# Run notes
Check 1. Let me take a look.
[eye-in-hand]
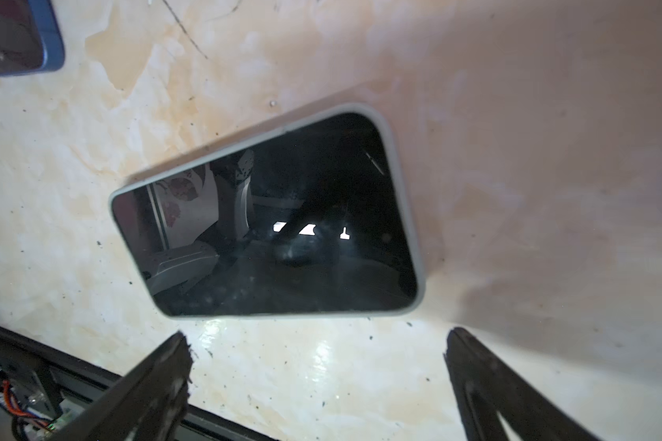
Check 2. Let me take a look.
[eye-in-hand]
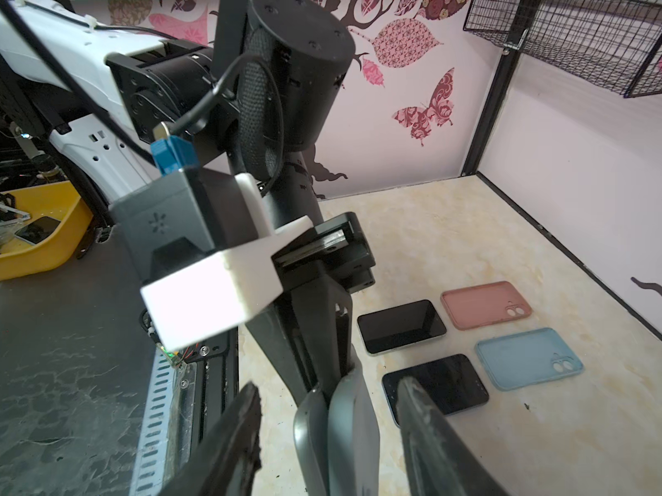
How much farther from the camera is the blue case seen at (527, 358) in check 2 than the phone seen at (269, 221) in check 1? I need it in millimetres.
345 millimeters
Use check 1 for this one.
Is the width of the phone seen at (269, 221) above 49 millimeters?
Yes
